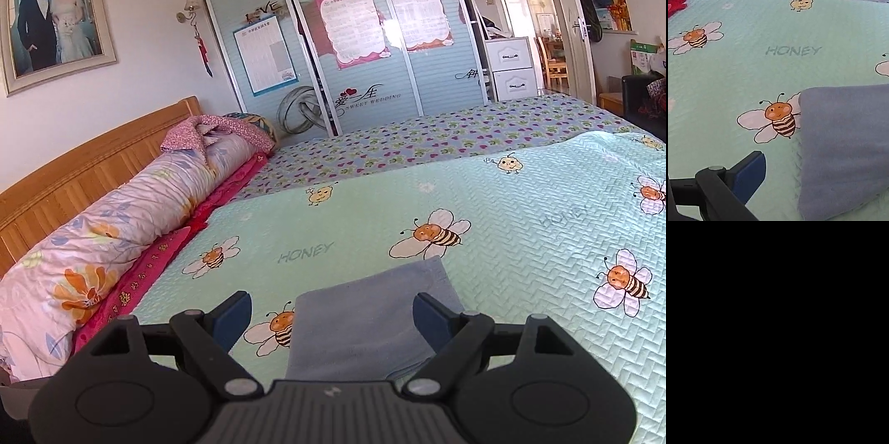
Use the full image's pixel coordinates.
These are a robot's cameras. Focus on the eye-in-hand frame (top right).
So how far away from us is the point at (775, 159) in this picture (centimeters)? around 39.2 centimeters
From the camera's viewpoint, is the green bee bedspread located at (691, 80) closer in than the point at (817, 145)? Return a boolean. false
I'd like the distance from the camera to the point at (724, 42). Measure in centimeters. around 65.4 centimeters
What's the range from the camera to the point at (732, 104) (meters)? around 0.487 meters
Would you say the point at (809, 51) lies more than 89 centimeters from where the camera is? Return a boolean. false
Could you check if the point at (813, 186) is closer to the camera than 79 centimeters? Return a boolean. true
